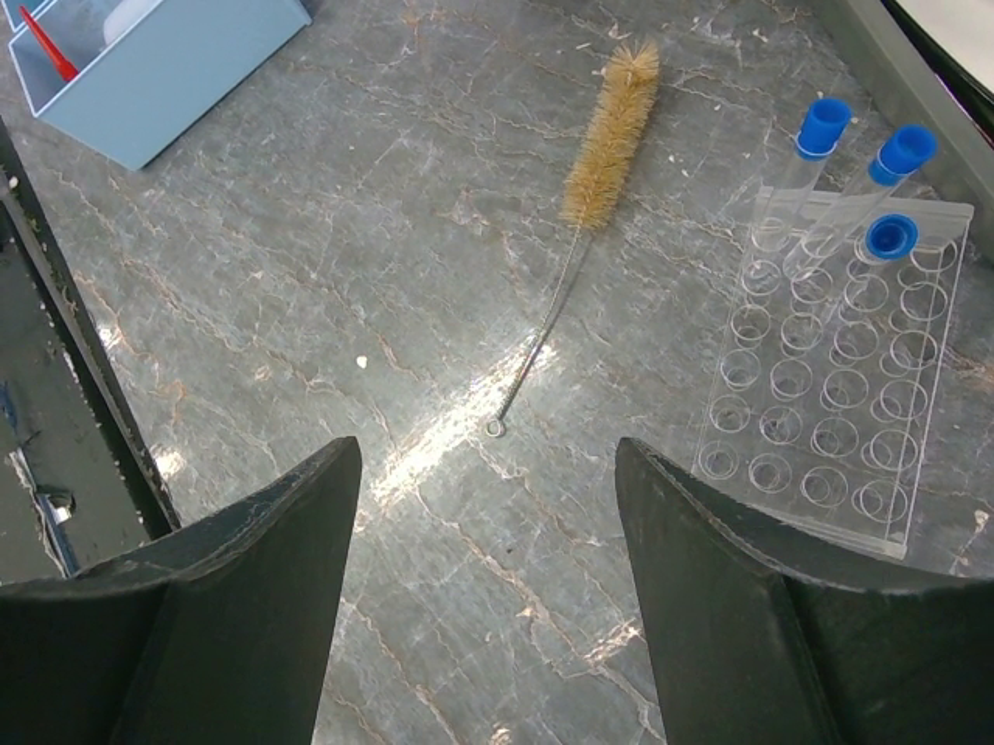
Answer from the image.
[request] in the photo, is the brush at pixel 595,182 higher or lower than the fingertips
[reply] higher
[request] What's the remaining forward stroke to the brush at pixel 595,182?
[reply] 0.180 metres
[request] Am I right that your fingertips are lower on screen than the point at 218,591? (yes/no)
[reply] no
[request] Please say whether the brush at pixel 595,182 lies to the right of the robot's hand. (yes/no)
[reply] yes
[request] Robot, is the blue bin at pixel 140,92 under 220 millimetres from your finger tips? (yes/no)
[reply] no
